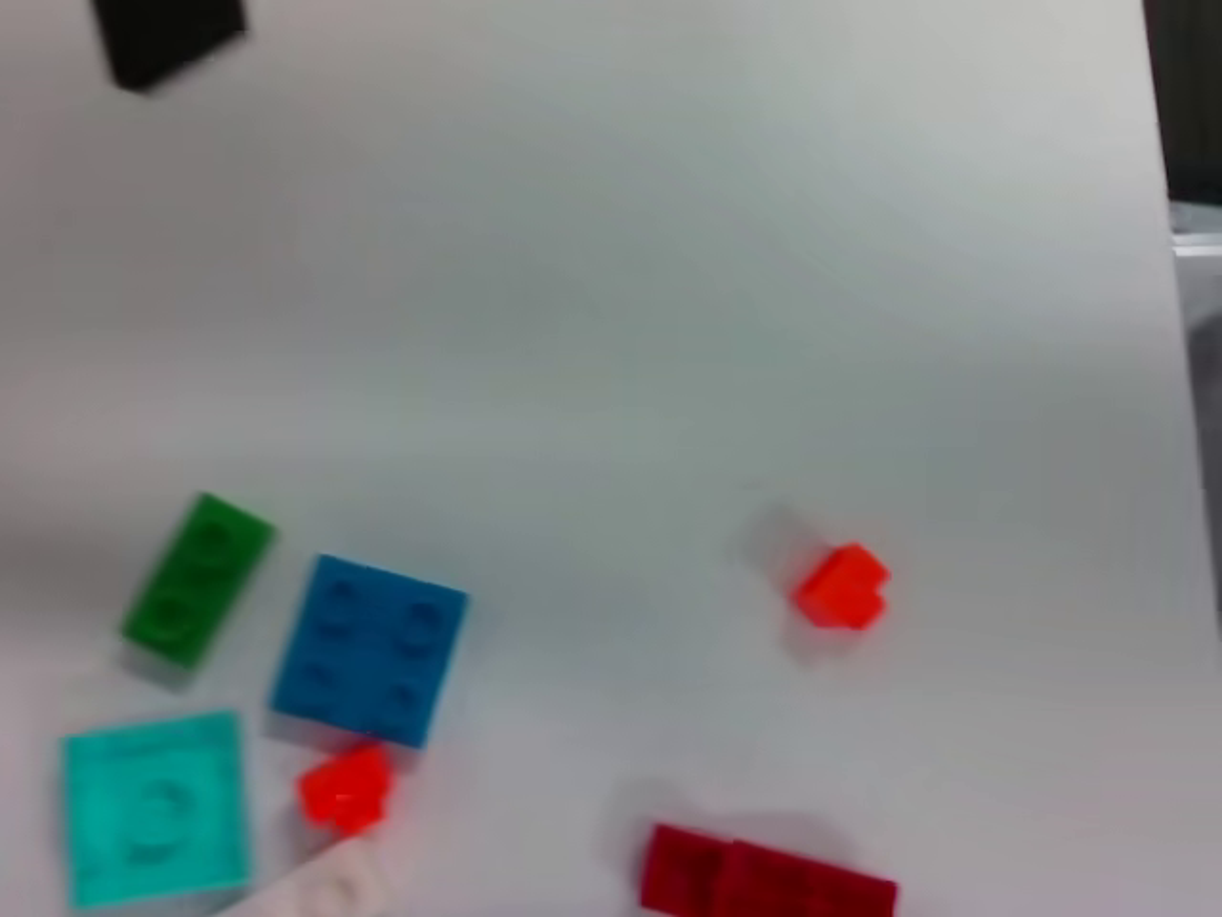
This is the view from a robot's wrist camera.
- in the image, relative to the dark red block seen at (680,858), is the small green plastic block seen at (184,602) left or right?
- Left
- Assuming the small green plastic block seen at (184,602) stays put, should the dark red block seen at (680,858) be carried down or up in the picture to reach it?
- Up
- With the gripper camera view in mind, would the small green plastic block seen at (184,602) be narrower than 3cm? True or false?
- True
